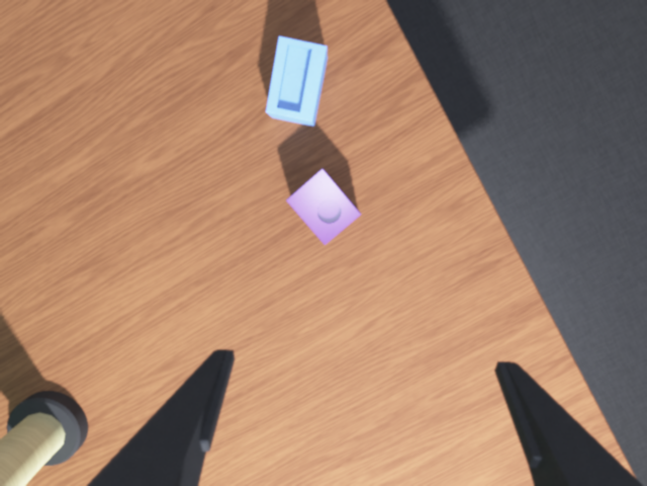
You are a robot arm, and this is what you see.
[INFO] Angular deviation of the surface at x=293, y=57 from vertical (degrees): 89
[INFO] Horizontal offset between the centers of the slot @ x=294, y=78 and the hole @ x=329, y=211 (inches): 5.2
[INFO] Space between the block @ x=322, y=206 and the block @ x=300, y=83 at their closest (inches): 1.8
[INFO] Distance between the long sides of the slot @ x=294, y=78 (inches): 0.9
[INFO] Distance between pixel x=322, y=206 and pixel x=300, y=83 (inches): 4.8
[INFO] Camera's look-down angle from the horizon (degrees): 80
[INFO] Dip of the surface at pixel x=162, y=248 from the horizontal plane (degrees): 0
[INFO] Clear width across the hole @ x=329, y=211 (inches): 1.0
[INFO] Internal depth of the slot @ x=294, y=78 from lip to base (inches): 0.3
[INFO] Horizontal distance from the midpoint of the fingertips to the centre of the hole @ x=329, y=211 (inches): 0.8
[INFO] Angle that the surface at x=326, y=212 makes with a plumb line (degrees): 90
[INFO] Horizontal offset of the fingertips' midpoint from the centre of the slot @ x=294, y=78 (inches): 5.9
